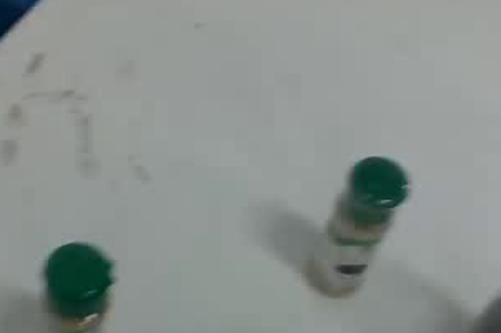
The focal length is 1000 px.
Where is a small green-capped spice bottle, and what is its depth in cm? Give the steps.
Position in the image: (378, 187)
Edge pixels: (333, 214), (382, 238)
Size in the image = √((382 − 333)² + (238 − 214)²) = 55 px
Real size ≈ 3.3 cm
Distance = focal length × real size ÷ size in the image = 1000 × 3.3 ÷ 55 = 60.0 cm
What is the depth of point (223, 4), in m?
0.778
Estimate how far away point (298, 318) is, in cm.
64.9
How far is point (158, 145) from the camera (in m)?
0.706
